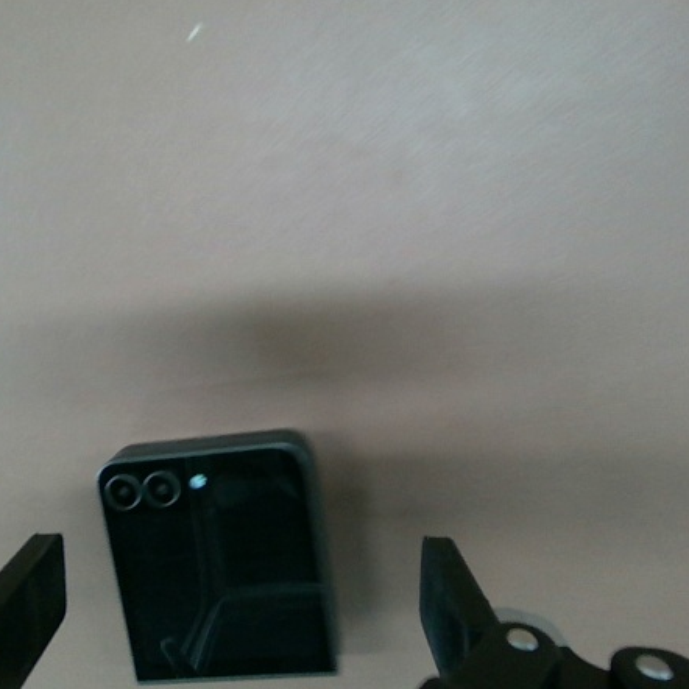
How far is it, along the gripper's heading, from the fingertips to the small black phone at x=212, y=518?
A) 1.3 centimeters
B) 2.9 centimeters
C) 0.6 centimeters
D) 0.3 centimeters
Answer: B
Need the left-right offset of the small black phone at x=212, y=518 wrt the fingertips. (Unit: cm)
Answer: 1.2 centimeters to the left
